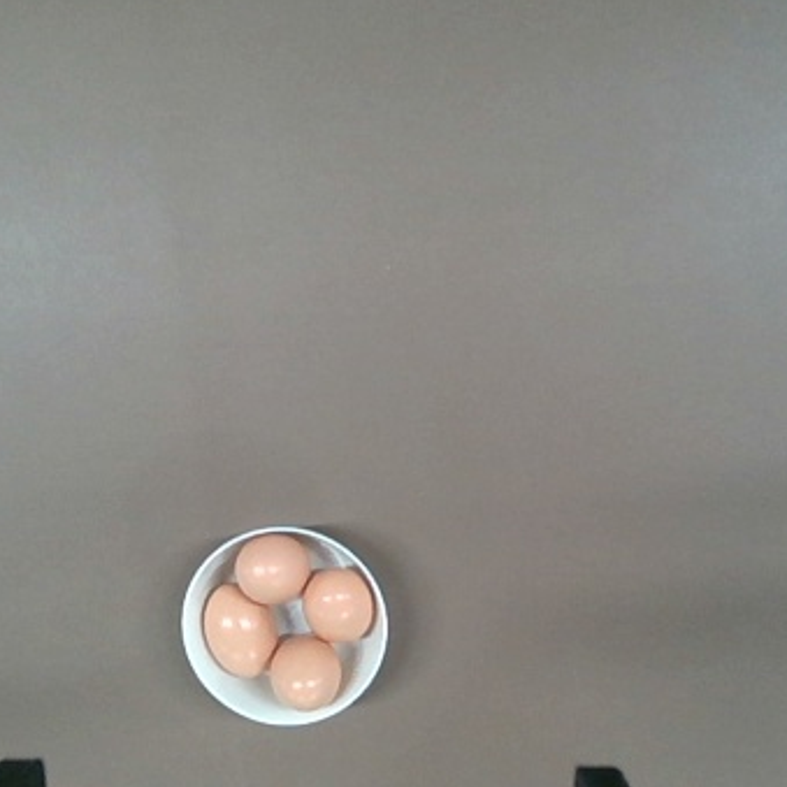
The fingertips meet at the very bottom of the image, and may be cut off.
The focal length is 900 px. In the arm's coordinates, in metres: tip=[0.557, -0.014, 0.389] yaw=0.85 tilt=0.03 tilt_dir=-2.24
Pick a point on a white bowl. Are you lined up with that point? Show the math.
White bowl: at (256, 699)
Where the gripper would land: (375, 481)
Offset right in the picture: about -0.072 m
Offset up in the picture: about -0.126 m
Picture right, in the arm's axes = (cos(yaw), sin(yaw)) = (cos(0.85), sin(0.85)) = (0.660, 0.751)
Picture up, in the arm's axes = (-sin(yaw), cos(yaw)) = (-0.751, 0.660)
Move = offset right * picture right + offset up * picture up = -0.072 * (0.660, 0.751) + (-0.126) * (-0.751, 0.660) = (0.047, -0.137) m
Goal = tip + move = (0.557, -0.014) + (0.047, -0.137) = (0.604, -0.151) m
Distance to move = sqrt(0.047^2 + (-0.137)^2) = 0.145 m
Lined up (within 0.02 m)? 0.145 >= 0.02, so no
